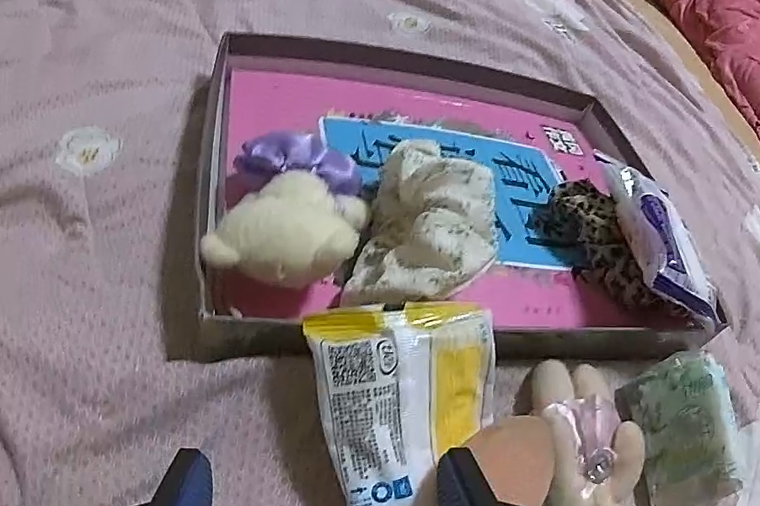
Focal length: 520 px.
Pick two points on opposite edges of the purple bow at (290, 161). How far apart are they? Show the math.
True span ~ 6.0 cm
Edges: (235, 158), (355, 165)
Span in the image = sqrt((355 - 235)**2 + (165 - 158)**2) = 120 px
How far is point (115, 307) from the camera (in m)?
0.215
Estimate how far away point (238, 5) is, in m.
0.357
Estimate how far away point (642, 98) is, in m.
0.435
